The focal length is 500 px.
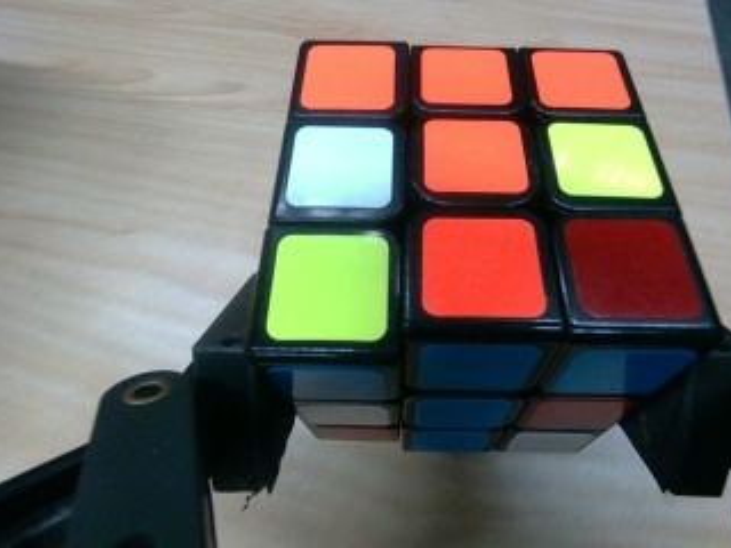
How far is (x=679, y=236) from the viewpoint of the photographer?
59 mm

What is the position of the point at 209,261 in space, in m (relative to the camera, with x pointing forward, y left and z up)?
(0.181, 0.055, 0.004)

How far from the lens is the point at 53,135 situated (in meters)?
0.228

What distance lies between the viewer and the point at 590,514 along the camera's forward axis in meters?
0.124

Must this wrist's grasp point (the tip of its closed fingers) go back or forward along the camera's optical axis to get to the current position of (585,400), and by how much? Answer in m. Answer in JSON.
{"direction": "back", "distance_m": 0.043}

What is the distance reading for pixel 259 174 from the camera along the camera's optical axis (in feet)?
0.675

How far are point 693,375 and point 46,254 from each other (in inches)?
7.99

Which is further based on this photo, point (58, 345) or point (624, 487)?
point (58, 345)

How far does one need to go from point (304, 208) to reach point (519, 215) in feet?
0.091

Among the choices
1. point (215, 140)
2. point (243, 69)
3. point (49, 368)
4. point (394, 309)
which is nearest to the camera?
point (394, 309)

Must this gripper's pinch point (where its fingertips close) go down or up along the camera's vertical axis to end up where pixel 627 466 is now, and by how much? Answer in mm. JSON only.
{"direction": "down", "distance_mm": 46}

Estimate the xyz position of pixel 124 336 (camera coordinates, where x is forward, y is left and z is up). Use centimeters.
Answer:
(16.5, 7.7, -2.0)

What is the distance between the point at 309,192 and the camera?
0.067 meters

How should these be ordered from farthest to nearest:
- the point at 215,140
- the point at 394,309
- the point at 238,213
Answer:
the point at 215,140, the point at 238,213, the point at 394,309

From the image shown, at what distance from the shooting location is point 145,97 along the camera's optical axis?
24.3 cm

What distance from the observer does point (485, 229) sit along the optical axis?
0.061m

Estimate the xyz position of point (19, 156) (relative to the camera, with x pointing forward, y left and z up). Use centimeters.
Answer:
(22.1, 14.7, 5.0)

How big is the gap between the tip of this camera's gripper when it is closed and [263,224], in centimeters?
9.8

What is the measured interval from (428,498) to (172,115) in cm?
19.8

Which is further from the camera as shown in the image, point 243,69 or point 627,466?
point 243,69

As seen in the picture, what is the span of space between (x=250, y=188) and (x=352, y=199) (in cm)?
14.5

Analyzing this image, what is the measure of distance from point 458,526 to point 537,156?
0.325ft

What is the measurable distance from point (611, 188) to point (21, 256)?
0.656 feet

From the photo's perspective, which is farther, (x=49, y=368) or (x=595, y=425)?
(x=49, y=368)

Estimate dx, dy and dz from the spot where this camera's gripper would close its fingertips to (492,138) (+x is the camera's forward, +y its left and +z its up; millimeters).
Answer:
(-43, -1, 26)

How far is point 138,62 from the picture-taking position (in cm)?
26.1

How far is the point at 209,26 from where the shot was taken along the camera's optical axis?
28.0 centimetres
